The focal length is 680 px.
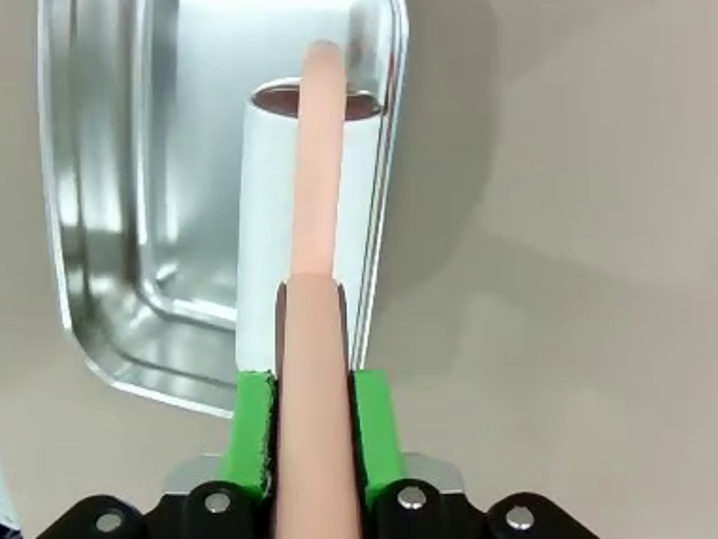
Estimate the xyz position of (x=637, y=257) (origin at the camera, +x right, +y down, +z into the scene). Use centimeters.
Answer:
(11.4, -0.4, 26.3)

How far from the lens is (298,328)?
16.5 cm

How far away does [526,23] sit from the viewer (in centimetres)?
23.3

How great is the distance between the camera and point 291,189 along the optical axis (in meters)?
0.20

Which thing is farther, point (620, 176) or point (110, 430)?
point (110, 430)

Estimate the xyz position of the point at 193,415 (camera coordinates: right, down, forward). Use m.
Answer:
(-0.087, 0.078, 0.349)

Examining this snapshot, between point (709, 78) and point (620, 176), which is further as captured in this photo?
point (620, 176)

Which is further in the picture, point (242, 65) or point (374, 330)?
point (374, 330)

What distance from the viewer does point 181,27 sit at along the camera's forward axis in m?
0.26

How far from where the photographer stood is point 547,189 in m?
0.26

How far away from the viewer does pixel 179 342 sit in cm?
29.8

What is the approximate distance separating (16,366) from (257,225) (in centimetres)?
24.1

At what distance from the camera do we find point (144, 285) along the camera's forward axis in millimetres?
309

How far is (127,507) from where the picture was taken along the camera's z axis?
108 millimetres

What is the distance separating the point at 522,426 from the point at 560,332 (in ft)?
0.18

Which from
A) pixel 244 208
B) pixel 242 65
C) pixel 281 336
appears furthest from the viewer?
pixel 242 65

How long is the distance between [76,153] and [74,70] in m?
0.03

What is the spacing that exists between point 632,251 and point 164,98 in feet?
0.67

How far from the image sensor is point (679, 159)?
24.2cm

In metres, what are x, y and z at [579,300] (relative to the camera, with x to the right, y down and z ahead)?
(0.092, 0.013, 0.277)

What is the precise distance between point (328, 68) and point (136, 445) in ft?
0.89

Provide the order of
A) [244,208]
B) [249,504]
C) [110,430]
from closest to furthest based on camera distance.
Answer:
[249,504] < [244,208] < [110,430]

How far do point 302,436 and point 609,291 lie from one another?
0.593 ft
